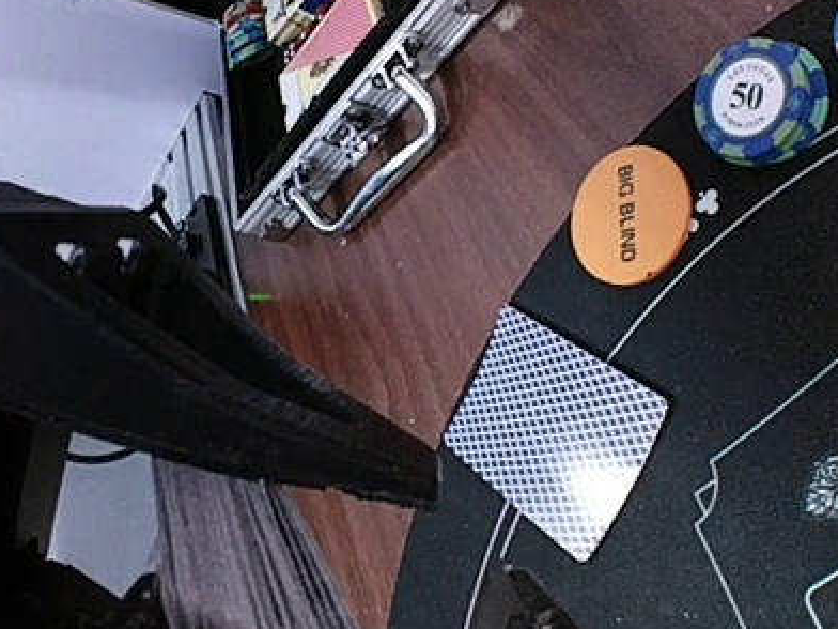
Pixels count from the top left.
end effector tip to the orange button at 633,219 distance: 18.0 cm
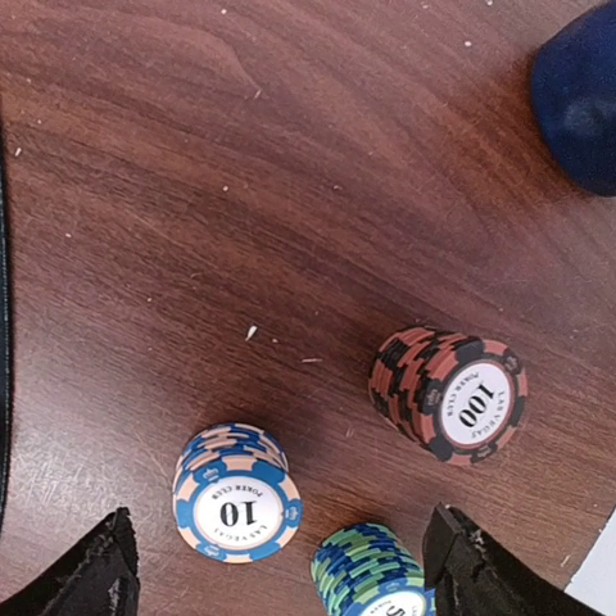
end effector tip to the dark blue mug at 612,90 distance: 17.6 cm
